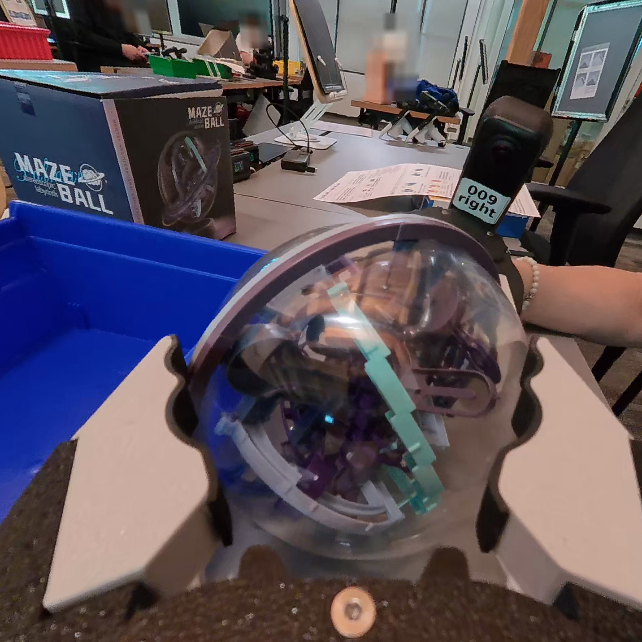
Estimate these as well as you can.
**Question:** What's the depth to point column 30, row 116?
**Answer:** 39.0 cm

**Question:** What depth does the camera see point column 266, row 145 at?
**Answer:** 112.1 cm

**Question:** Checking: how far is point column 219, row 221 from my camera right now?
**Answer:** 52.1 cm

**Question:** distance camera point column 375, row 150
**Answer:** 128.0 cm

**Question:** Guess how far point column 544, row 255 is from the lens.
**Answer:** 120.5 cm

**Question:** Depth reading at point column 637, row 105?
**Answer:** 107.5 cm

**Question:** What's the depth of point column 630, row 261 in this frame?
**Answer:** 276.0 cm

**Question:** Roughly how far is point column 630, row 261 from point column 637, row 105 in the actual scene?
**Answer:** 230.1 cm

